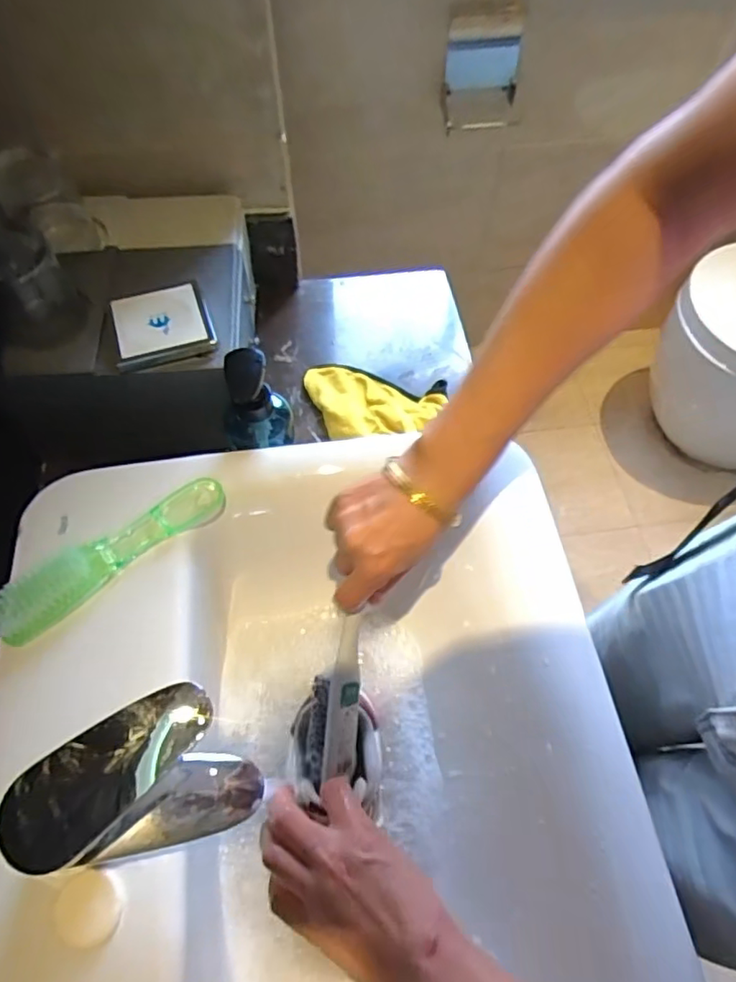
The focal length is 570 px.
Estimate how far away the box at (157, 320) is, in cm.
52.5
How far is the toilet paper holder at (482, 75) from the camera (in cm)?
94.8
